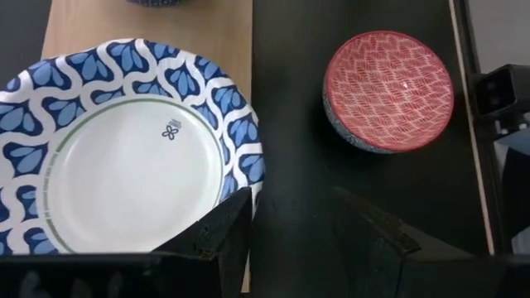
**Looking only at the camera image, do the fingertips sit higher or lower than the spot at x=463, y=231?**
higher

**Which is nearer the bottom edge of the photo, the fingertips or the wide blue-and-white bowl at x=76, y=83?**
the fingertips

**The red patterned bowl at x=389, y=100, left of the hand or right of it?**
right

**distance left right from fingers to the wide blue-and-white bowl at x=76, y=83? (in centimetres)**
14.5 centimeters left

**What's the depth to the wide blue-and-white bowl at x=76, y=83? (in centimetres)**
18.8 centimeters

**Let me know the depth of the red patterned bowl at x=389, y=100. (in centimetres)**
29.5 centimeters

